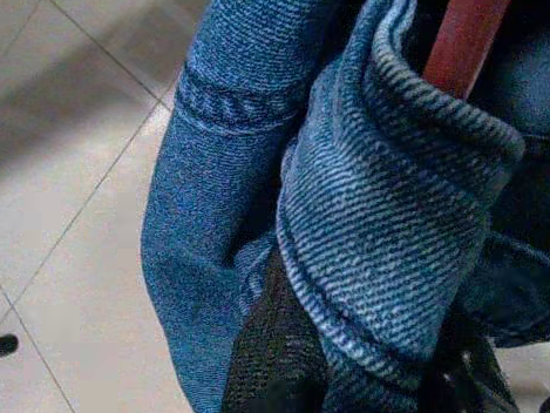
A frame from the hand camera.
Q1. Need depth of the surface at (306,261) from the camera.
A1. 61 mm.

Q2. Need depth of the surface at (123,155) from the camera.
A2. 985 mm.

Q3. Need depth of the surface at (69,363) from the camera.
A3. 941 mm.

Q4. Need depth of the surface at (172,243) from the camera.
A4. 113 mm.

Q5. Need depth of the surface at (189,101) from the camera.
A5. 87 mm.

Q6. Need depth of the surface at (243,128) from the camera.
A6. 90 mm.

